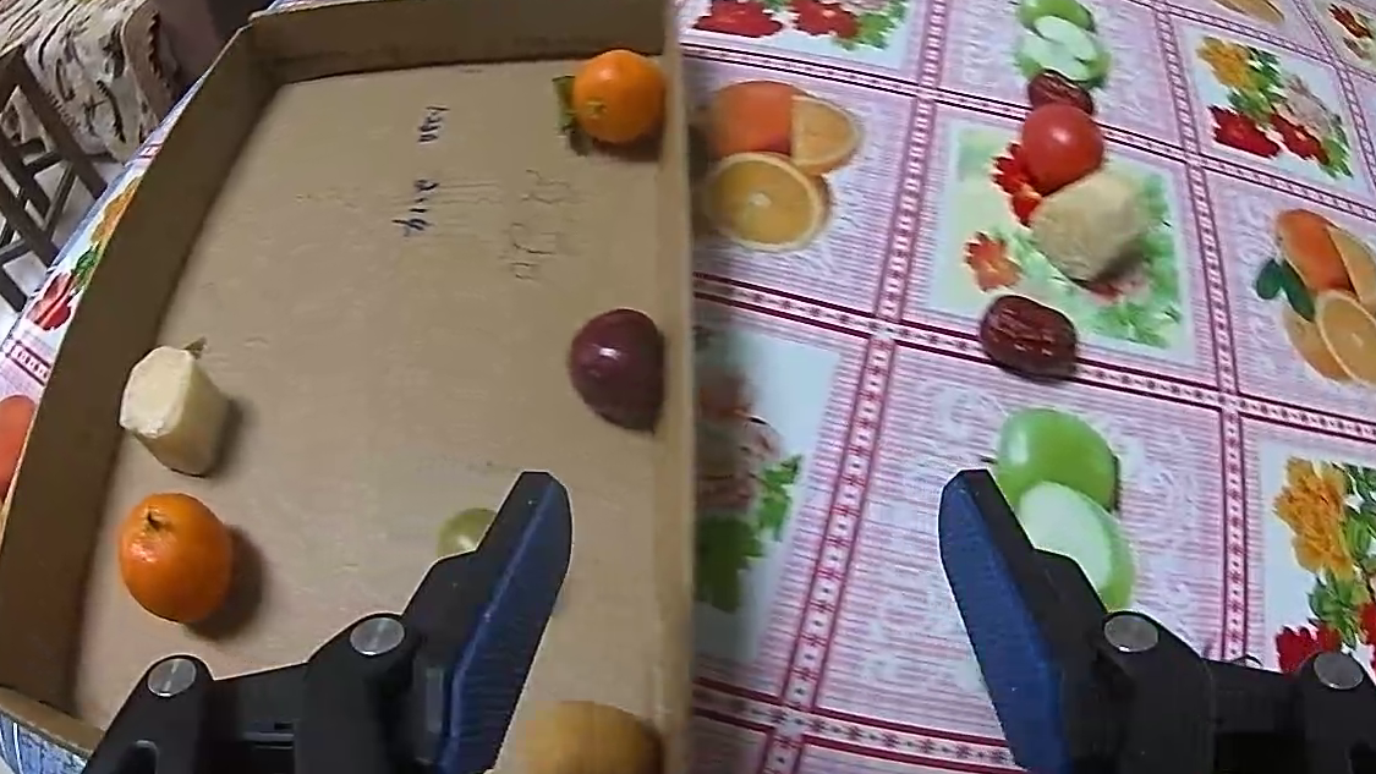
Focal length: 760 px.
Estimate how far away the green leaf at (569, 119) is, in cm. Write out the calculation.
Physical size ≈ 3.0 cm
Endpoints: (558, 77), (579, 153)
Size in the image = √((579 − 558)² + (153 − 77)²) = 79 px
Depth = focal length × physical size / size in the image = 760 × 3.0 / 79 = 28.9 cm
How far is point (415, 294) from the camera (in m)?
0.230
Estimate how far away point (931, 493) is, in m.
0.202
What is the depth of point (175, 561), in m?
0.143
